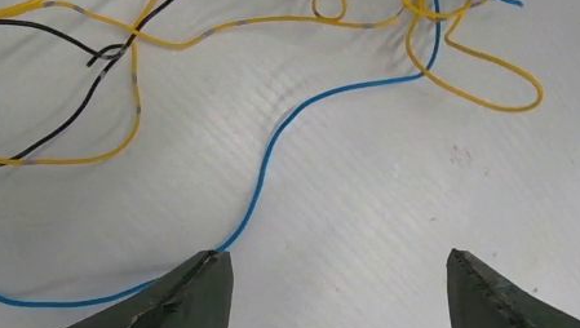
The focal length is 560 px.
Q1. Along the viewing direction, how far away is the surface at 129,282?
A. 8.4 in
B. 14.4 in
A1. A

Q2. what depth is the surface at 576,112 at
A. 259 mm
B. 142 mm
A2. A

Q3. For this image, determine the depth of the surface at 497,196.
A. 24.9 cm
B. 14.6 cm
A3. A

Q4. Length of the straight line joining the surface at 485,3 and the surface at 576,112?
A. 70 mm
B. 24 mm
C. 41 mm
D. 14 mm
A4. A

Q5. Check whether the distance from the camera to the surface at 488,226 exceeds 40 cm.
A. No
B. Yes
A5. A

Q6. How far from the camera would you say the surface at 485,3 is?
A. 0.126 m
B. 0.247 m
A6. B

